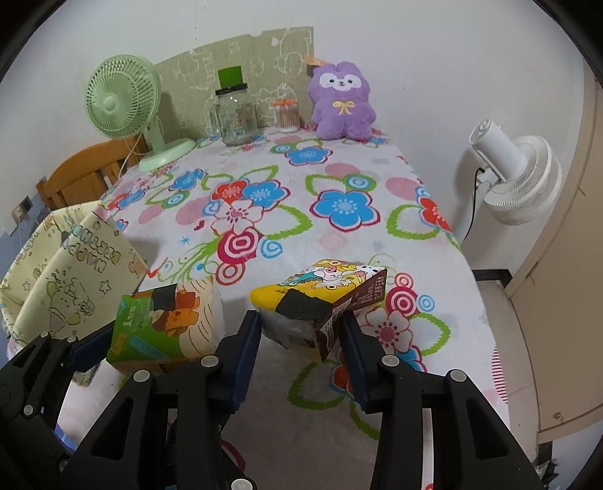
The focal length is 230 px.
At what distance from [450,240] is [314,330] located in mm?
206

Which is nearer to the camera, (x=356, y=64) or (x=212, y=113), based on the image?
(x=356, y=64)

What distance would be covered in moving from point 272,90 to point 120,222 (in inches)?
18.65

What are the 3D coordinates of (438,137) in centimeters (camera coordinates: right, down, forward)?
(39.9, -34.9, 51.6)

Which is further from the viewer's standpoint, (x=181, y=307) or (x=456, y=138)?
(x=456, y=138)

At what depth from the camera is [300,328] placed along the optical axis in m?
0.10

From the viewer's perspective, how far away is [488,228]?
733 mm

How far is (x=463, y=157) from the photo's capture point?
54.0 centimetres

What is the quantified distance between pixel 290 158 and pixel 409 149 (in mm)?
401

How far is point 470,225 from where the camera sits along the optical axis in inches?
21.25

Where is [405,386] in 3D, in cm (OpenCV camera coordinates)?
(3.4, 4.1, 6.1)

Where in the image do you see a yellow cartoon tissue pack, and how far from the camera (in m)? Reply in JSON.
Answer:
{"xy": [320, 302], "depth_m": 0.104}

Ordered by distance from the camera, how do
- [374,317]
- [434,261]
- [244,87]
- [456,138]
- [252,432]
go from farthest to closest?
[456,138]
[244,87]
[434,261]
[374,317]
[252,432]

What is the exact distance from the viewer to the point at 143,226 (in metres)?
0.28

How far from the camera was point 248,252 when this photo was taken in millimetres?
226

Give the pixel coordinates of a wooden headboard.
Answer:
(94,170)

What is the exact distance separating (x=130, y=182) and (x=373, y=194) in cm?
53.6

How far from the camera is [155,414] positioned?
0.05 meters

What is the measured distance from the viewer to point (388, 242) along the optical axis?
0.717 feet
